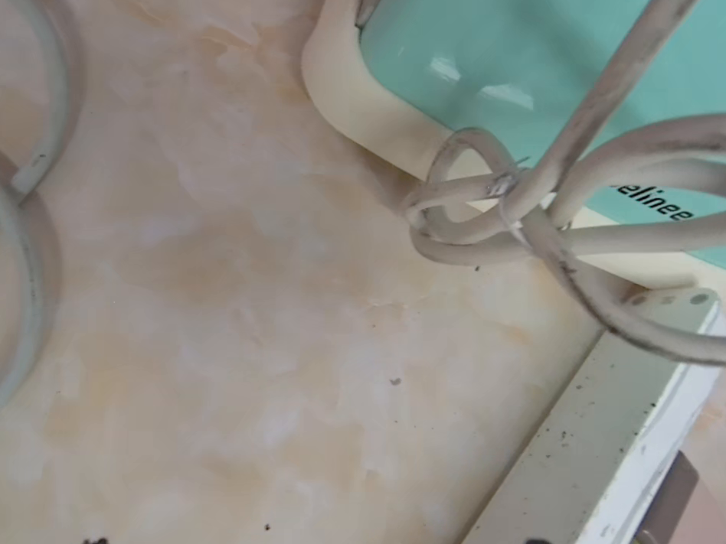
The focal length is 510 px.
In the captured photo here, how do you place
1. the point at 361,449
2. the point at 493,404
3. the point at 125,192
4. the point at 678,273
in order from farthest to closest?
the point at 678,273 → the point at 493,404 → the point at 361,449 → the point at 125,192

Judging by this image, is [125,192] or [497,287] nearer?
[125,192]

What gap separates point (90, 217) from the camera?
17.8 cm

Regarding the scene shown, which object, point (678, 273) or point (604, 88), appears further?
point (678, 273)

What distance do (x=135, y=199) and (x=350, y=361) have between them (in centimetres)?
10.3

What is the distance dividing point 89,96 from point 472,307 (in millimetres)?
180

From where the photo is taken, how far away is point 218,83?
8.25 inches

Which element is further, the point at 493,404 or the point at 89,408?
the point at 493,404

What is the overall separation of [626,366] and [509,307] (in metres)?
0.05

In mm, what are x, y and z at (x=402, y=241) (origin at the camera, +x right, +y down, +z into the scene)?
(16, -13, 232)

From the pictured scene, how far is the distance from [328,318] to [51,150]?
0.390 feet

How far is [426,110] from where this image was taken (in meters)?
0.20

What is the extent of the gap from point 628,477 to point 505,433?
4.9 centimetres

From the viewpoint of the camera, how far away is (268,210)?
0.21 meters

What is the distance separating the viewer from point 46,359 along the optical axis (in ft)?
0.54

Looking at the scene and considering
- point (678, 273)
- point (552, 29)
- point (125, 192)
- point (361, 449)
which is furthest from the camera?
point (678, 273)

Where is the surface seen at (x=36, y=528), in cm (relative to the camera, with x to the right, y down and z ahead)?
(-10.5, 7.7, 15.2)

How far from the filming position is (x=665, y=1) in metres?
0.10

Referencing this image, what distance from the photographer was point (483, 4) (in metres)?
0.15

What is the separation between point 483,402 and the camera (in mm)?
234

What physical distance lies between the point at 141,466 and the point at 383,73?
6.18 inches

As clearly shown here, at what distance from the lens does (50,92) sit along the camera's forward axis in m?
0.18

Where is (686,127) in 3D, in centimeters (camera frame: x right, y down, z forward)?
(5.7, -2.4, 10.0)
